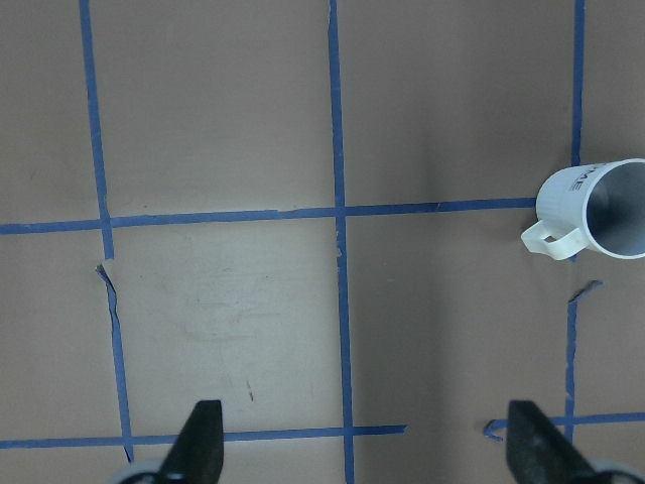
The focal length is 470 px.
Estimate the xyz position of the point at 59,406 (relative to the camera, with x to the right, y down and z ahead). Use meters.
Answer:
(-0.283, 0.174, 0.498)

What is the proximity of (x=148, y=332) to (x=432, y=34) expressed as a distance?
1.358 ft

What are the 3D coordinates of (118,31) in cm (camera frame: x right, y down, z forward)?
(-19.9, -20.5, 45.0)

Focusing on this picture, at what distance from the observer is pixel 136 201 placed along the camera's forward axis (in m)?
0.471

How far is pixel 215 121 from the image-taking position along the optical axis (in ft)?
1.513

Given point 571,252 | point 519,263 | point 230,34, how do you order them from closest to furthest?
point 571,252, point 230,34, point 519,263

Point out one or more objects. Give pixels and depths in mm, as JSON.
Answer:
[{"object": "cup", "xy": [596, 207], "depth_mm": 474}]

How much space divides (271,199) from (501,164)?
0.765 ft

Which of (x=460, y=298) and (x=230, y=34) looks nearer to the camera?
(x=230, y=34)

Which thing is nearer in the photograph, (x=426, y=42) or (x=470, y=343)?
(x=426, y=42)

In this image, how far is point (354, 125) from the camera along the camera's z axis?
46.3cm

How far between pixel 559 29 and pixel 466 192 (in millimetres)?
179

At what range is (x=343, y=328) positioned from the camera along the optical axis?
48.9cm

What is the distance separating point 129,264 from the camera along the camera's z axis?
47.9 cm

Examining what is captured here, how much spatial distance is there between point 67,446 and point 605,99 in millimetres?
665

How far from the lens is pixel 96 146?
0.464 metres

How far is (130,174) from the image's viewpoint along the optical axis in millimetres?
467

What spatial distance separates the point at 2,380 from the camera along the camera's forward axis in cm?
49.4
